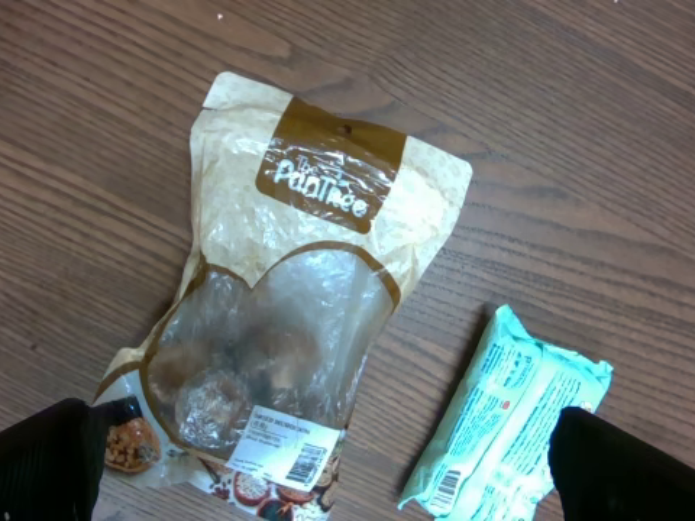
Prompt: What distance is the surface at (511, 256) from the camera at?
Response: It's about 28.8cm away.

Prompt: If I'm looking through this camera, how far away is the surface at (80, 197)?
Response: Estimated at 25.5cm.

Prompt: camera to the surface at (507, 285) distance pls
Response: About 28.8cm from the camera.

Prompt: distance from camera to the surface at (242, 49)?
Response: I'd say 26.6cm.

